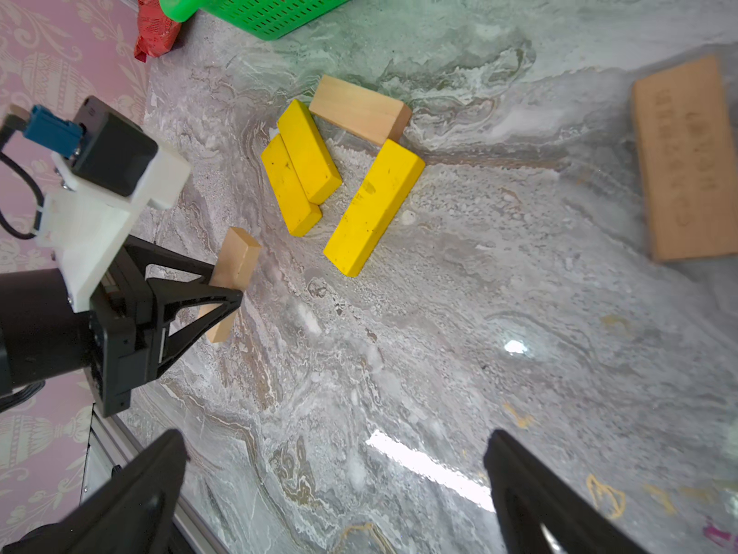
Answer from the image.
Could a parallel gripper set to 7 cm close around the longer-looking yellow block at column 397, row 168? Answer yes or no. Yes.
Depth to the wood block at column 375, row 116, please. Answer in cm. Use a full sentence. Looking through the camera, the wood block at column 375, row 116 is about 22.4 cm away.
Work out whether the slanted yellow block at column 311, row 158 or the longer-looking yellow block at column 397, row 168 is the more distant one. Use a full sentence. In this photo, of the slanted yellow block at column 311, row 158 and the longer-looking yellow block at column 397, row 168, the more distant one is the slanted yellow block.
